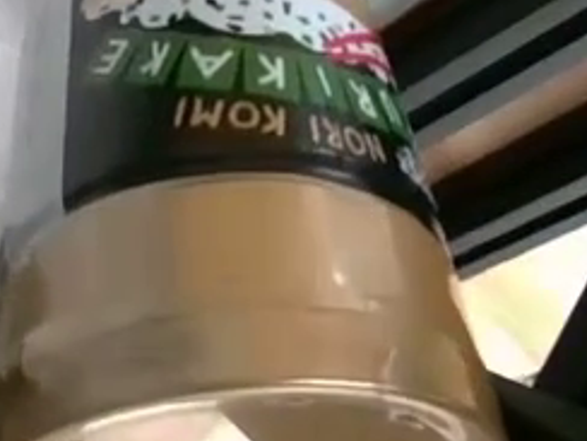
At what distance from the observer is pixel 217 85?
3.60 inches

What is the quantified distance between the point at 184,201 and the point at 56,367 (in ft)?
0.072

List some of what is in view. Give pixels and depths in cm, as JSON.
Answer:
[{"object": "spice jar", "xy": [227, 189], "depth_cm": 8.3}]

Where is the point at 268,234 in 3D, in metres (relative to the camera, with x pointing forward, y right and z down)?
(0.081, -0.003, 0.002)

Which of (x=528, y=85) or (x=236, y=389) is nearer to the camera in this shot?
(x=236, y=389)

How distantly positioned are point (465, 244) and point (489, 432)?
151 millimetres

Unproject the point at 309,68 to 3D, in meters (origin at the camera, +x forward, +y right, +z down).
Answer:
(0.099, 0.001, -0.019)

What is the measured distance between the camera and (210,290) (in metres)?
0.076

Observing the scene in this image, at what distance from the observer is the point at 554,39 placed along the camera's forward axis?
174mm

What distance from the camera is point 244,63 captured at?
0.310 feet

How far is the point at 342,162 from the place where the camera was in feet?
0.301

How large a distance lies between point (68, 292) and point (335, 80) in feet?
0.143

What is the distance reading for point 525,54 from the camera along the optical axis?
176mm

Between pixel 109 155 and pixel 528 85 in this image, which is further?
pixel 528 85

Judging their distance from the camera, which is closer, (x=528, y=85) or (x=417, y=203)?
(x=417, y=203)

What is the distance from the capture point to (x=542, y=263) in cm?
26.4

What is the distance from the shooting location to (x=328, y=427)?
83mm

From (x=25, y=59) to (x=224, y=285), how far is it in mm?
56
